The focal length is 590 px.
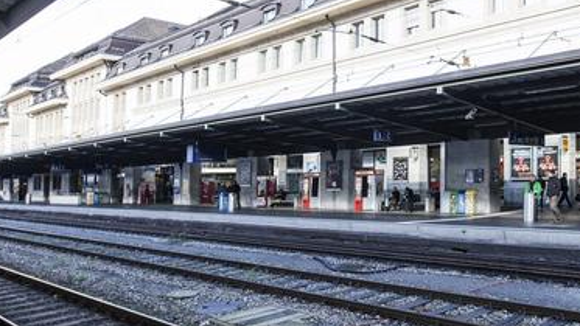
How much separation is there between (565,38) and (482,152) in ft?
18.9

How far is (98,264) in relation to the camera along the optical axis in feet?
44.8

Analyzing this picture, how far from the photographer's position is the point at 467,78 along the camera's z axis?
14871 mm

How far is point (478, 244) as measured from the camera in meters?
15.8

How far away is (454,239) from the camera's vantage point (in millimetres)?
17274

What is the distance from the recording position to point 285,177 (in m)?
39.7

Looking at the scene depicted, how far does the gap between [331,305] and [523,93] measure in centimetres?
1025

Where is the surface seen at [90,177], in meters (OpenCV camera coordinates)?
(-15.60, 1.13, 46.70)

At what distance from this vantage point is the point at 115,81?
5149cm

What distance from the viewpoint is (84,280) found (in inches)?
449

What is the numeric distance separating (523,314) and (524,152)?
29534mm

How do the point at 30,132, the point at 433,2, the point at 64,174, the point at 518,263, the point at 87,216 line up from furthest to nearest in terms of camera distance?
the point at 30,132
the point at 64,174
the point at 87,216
the point at 433,2
the point at 518,263

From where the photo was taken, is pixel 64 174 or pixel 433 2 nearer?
pixel 433 2

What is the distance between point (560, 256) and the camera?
46.0ft

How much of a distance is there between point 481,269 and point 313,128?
12172 mm

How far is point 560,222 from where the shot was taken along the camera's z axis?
60.8ft

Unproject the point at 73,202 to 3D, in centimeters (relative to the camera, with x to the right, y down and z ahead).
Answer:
(-1829, 333, 5055)

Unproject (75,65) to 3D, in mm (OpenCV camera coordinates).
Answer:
(-21375, -9731, 58895)

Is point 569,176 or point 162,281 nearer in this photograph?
point 162,281

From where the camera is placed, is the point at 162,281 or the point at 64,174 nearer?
the point at 162,281

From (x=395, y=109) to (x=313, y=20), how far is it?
1656 cm

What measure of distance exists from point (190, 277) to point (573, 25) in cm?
1908

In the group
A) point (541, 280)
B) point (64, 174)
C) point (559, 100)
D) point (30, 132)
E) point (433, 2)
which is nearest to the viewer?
point (541, 280)
